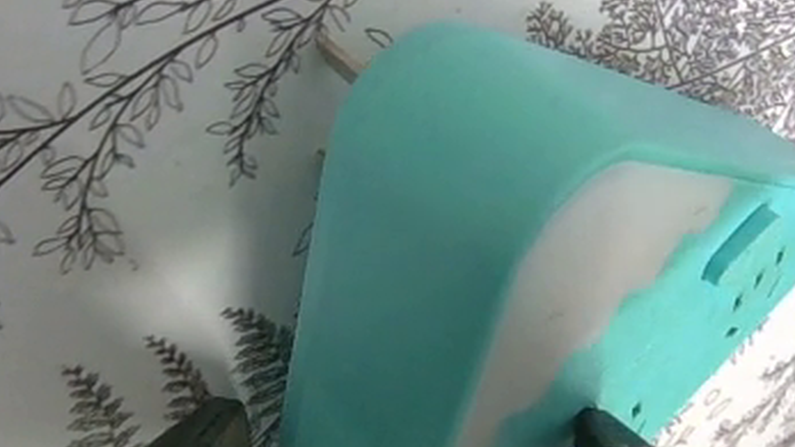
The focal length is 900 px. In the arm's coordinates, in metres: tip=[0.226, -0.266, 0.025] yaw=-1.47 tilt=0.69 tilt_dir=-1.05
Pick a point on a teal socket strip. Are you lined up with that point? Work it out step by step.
Teal socket strip: at (452, 241)
Where the gripper would land, going straight down: (406, 422)
Error right in the picture ~ -0.012 m (measured parallel to the ground, though from here the point appears right of the landing spot)
Error up in the picture ~ 0.050 m
Picture right, in the arm's axes = (cos(yaw), sin(yaw)) = (cos(-1.47), sin(-1.47)) = (0.101, -0.995)
Picture up, in the arm's axes = (-sin(yaw), cos(yaw)) = (0.995, 0.101)
Move = error right * picture right + error up * picture up = -0.012 * (0.101, -0.995) + 0.050 * (0.995, 0.101) = (0.049, 0.017) m
Target = tip + move = (0.226, -0.266) + (0.049, 0.017) = (0.275, -0.249) m
Length of the move = sqrt(0.049**2 + 0.017**2) = 0.052 m
Lined up (within 0.02 m)? 0.052 >= 0.02, so no
